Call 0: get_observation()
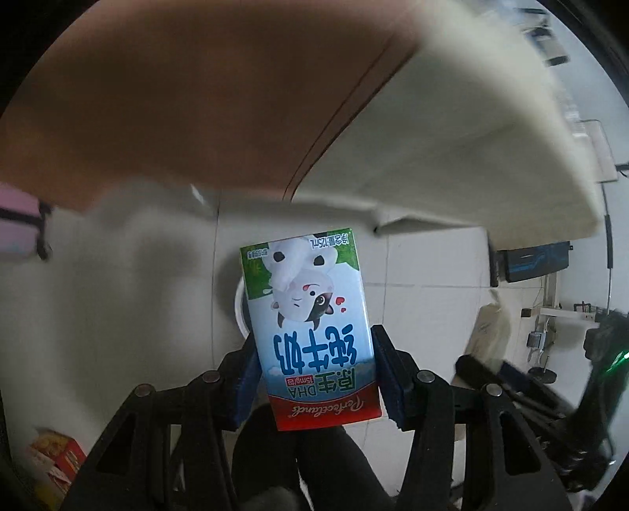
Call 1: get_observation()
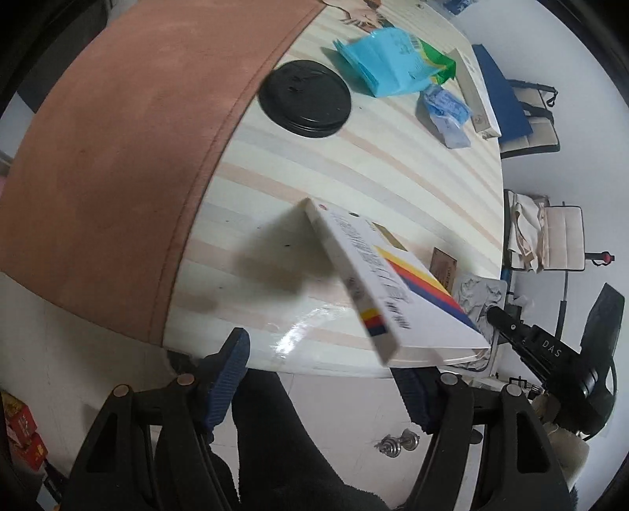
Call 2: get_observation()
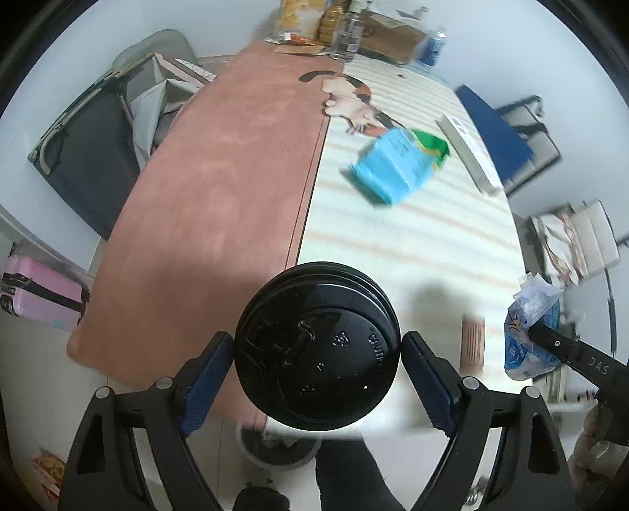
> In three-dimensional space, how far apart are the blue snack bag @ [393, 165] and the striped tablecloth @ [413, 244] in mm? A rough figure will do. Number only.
154
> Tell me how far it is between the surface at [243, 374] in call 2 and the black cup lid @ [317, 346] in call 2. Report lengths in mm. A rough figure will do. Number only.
39
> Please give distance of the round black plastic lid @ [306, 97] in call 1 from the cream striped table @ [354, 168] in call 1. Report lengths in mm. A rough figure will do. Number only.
97
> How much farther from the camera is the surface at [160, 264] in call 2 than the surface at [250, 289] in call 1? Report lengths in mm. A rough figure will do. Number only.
105
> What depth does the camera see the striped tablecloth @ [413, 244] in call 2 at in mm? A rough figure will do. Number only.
398
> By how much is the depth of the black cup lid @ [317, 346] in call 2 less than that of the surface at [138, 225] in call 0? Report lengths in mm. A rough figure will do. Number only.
551
